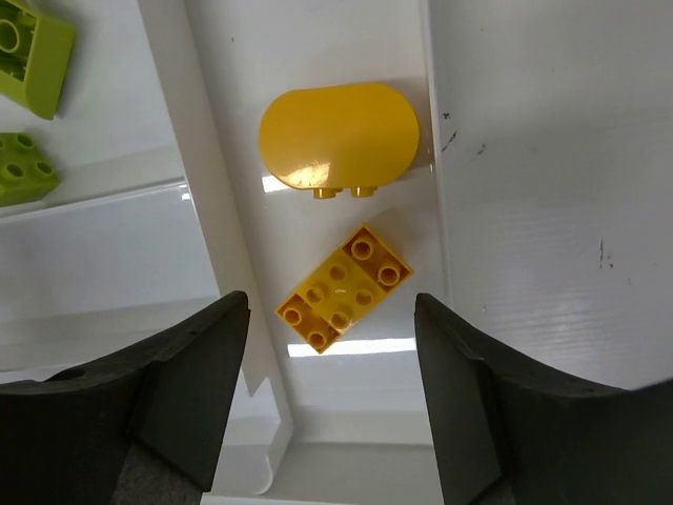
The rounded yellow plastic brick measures 3.8 cm across.
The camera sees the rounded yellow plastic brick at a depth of 15.8 cm.
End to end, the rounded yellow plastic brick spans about 6.2 cm.
